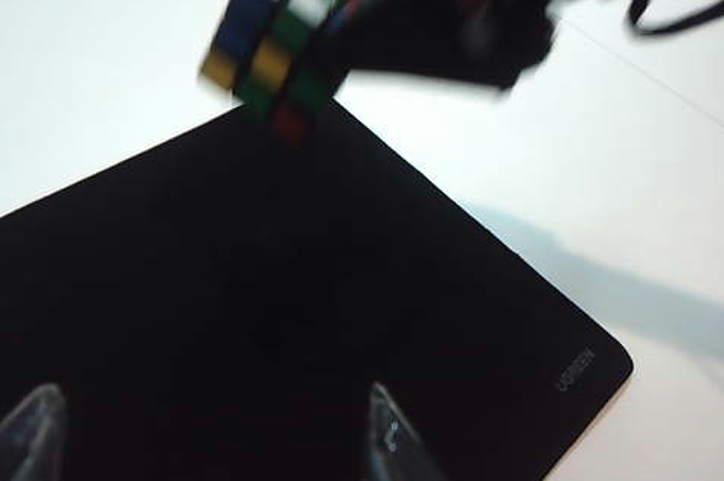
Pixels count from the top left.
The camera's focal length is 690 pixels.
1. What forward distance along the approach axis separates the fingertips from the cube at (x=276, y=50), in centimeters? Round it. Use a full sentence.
In the pointing direction, the distance still to close between the jaws and the cube at (x=276, y=50) is 20 cm.
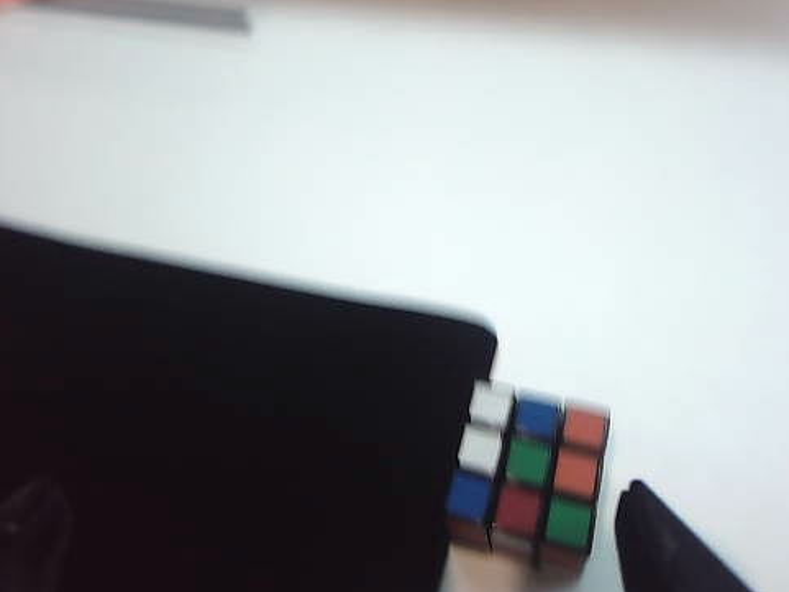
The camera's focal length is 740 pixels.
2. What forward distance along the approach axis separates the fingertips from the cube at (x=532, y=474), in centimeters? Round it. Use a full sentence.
In the pointing direction, the distance still to close between the jaws and the cube at (x=532, y=474) is 13 cm.
